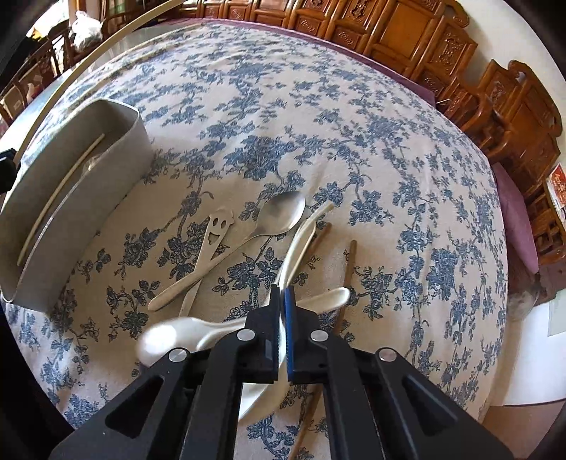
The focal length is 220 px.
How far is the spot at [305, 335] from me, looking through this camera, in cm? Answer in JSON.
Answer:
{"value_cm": 8.2}
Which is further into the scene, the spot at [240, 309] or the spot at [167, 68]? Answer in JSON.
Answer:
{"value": "spot at [167, 68]"}
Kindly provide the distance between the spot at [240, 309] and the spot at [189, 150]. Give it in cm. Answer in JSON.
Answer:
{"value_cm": 15.6}
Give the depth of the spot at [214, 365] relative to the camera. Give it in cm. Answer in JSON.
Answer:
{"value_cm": 5.9}
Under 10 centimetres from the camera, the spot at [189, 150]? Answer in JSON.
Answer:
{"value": false}
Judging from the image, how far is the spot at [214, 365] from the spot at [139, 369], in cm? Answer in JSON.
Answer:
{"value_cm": 11.2}
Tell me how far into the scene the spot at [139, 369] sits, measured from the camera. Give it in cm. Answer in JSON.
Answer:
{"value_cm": 11.2}
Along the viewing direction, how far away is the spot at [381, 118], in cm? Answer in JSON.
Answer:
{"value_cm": 27.4}
